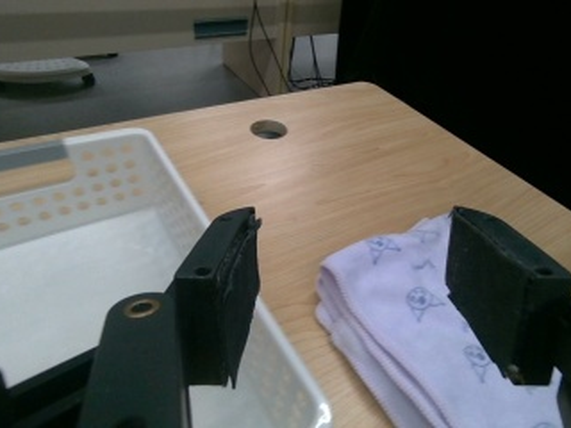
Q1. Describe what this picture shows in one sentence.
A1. A robot gripper with two black fingers is held over a wooden table, with a white plastic basket on the left and a folded, pale patterned cloth on the right.

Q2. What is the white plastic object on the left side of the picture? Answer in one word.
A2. Basket

Q3. the depth at the point @ 398,302?
A3. Depth: 29.4 cm.

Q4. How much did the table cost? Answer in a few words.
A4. Can't tell from the photo.

